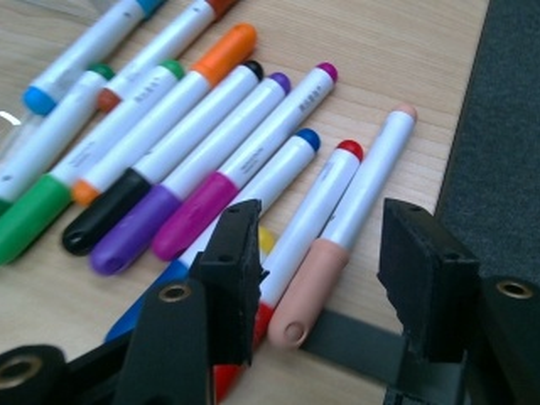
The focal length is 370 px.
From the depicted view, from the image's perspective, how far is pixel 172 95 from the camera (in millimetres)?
197

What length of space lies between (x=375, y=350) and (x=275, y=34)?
0.618ft

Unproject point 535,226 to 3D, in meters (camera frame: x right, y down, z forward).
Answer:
(0.613, 0.056, 0.808)

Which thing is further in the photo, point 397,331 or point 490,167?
point 490,167

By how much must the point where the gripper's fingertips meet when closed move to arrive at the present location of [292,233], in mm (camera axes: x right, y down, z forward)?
(-5, 7, 53)

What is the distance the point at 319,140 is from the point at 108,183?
0.345 ft

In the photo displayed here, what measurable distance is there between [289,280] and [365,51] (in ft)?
0.486

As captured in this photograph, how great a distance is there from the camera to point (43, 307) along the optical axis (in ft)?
0.555

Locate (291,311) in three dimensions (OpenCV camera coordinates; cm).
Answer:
(0.9, 4.4, 14.8)

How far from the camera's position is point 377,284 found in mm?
164

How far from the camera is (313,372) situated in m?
0.151

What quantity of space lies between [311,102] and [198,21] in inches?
3.53

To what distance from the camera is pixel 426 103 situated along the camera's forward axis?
7.96 inches

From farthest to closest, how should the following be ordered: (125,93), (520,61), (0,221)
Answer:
(520,61) → (125,93) → (0,221)

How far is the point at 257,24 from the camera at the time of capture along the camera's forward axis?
0.764ft

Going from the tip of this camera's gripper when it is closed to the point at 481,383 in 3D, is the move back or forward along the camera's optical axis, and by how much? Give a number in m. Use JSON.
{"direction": "back", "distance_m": 0.046}

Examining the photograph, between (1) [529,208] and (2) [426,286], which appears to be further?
(1) [529,208]

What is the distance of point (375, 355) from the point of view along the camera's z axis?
148mm

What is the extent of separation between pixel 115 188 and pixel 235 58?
99 mm

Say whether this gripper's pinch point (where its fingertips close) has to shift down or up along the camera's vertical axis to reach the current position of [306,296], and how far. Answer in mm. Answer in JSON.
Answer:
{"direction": "down", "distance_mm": 32}

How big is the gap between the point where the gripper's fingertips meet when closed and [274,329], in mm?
59

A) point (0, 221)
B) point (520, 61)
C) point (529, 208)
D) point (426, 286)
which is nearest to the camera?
point (426, 286)

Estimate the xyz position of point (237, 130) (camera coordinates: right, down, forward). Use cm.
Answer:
(-1.6, -3.7, 18.8)

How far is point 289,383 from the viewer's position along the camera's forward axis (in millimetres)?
150

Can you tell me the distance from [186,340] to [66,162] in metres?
0.155

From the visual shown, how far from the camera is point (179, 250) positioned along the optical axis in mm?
164

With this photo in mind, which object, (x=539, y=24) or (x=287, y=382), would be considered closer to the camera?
(x=287, y=382)
